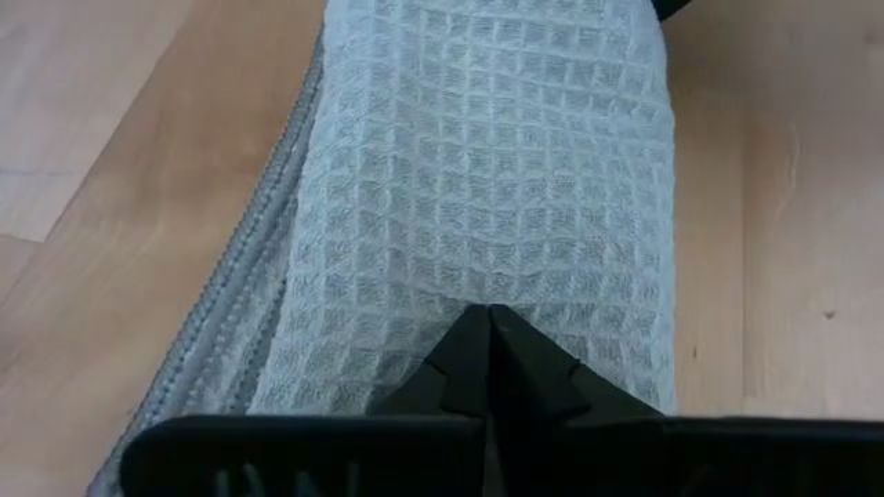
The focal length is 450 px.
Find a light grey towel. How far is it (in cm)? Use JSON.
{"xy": [486, 191], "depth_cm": 10.7}
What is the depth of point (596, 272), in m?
0.10
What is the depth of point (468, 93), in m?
0.11
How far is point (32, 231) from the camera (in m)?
0.10
